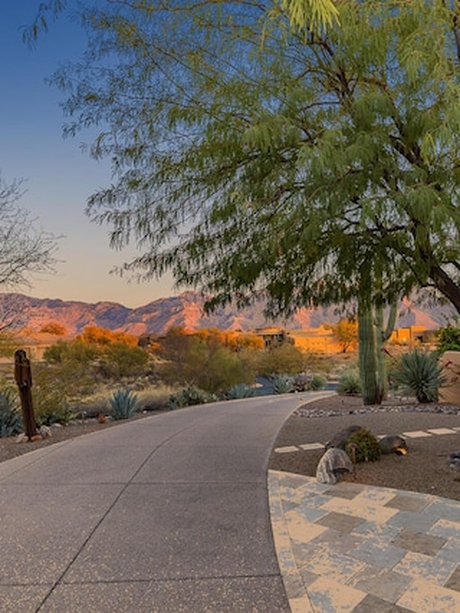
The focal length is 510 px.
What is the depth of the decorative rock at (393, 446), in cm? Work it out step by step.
Endpoints: (379, 445), (407, 445)
Actual span ≈ 37.3 cm
Span in the image = 407 - 379 = 28 px
Depth = focal length · actual span / span in the image = 510 · 37.3 / 28 = 679.4 cm
